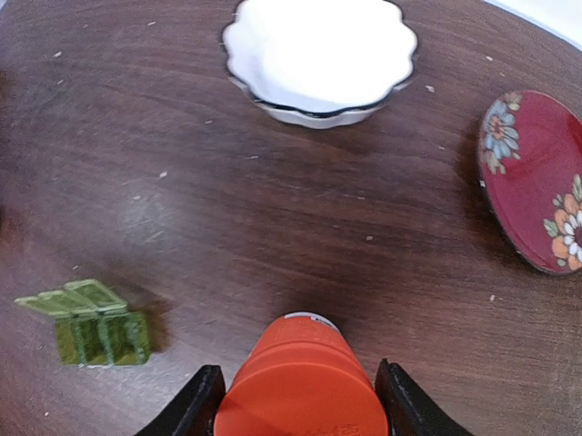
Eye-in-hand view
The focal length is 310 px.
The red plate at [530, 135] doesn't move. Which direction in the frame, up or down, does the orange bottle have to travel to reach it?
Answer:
up
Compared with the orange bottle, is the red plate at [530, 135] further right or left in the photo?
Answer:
right
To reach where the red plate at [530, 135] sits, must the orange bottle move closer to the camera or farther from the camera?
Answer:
farther
